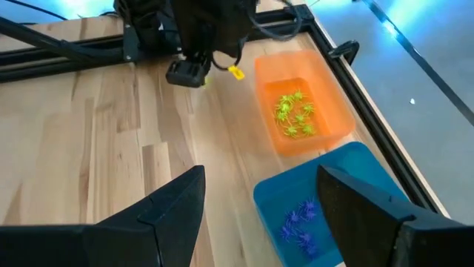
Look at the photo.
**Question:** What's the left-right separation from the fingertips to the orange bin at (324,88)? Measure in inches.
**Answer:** 5.9 inches right.

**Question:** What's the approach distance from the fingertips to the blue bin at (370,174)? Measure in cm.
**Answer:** Approx. 21.8 centimetres.

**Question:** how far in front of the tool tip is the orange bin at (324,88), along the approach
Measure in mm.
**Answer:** Approx. 374 millimetres.

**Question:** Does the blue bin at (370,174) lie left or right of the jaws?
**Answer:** Right.

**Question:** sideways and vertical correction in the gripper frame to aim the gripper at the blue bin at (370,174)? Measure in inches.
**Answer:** 7.2 inches right, then 5.0 inches down.

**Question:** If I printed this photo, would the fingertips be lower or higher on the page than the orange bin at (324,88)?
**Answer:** Lower.

